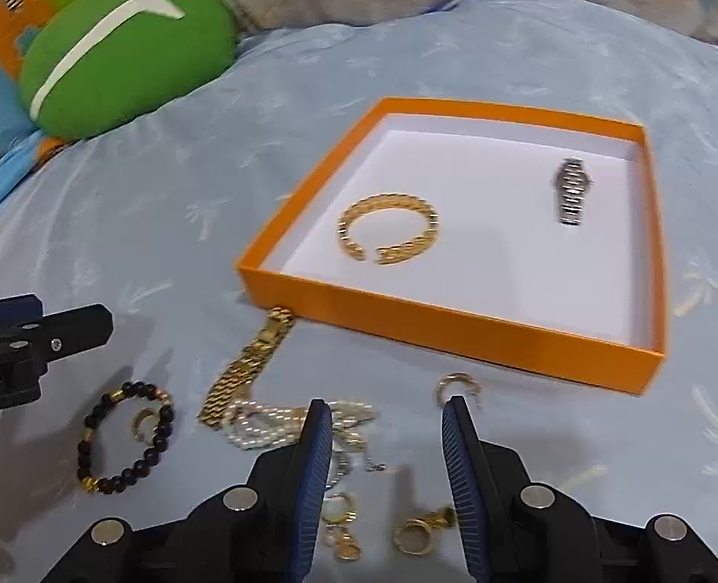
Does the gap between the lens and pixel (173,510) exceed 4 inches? yes
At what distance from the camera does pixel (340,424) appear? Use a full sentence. From the viewpoint of this photo, pixel (340,424) is 7.3 inches away.
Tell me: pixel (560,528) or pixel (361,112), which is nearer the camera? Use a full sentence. Between pixel (560,528) and pixel (361,112), the lens is nearest to pixel (560,528).
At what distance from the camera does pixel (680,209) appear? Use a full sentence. By my estimate, pixel (680,209) is 9.3 inches from the camera.
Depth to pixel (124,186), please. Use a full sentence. From where the picture was taken, pixel (124,186) is about 15.6 inches away.
